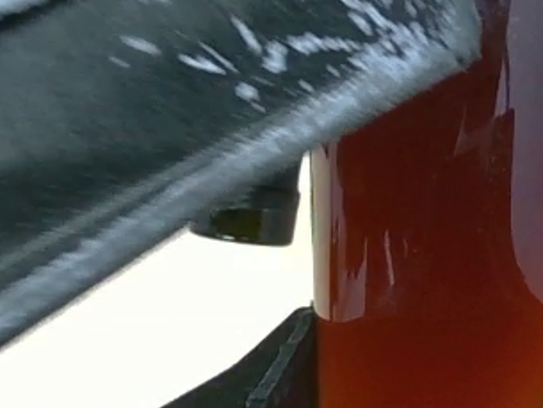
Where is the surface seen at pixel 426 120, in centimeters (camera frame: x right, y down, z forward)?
(2.1, -1.1, 10.5)

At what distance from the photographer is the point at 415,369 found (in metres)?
0.122

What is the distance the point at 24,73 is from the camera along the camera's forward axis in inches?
2.76

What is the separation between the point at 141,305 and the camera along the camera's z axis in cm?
33.4

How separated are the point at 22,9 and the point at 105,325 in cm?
28.2

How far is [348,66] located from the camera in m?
0.074

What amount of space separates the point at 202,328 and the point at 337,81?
0.842 ft

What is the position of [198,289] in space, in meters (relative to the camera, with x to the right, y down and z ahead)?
(-0.027, 0.033, 0.324)

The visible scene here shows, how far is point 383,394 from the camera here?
12.5 centimetres

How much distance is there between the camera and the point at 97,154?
7.3cm

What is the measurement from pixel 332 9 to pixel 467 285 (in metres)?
0.058

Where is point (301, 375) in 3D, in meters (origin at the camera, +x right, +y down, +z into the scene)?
(0.005, 0.025, 0.116)

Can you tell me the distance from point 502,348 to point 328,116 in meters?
0.063

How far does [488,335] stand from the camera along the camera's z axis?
119 millimetres

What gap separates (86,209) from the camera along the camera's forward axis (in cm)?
7.3

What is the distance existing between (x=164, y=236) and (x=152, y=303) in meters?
0.262

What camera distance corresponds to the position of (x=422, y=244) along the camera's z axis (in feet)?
0.375

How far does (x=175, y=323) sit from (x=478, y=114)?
0.239 meters
